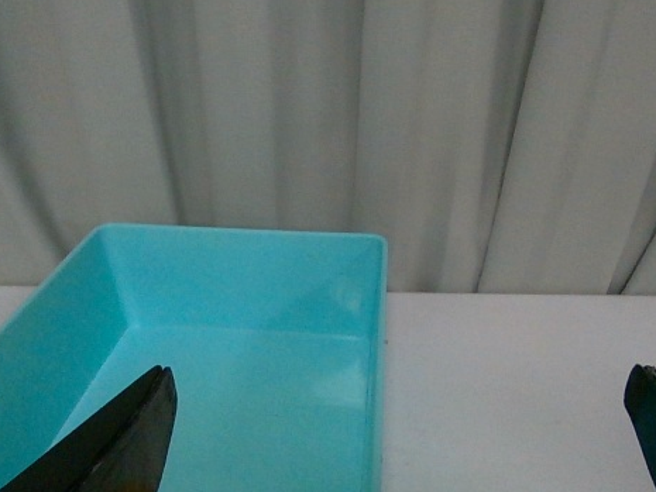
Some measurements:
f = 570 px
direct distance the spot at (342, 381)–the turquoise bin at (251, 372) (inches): 2.9
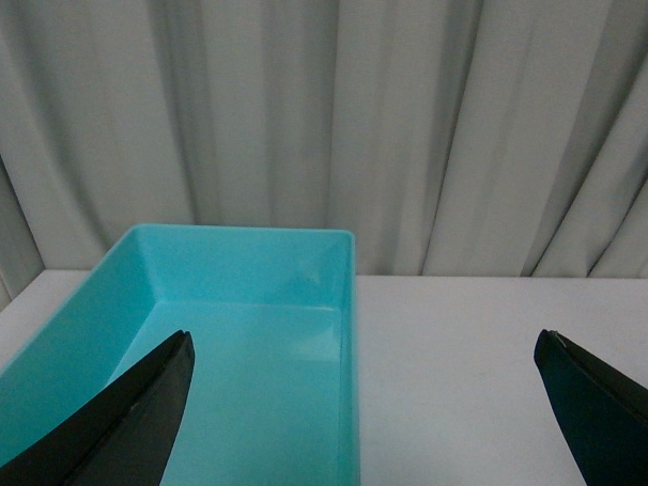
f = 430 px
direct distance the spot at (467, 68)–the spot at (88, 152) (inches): 16.5
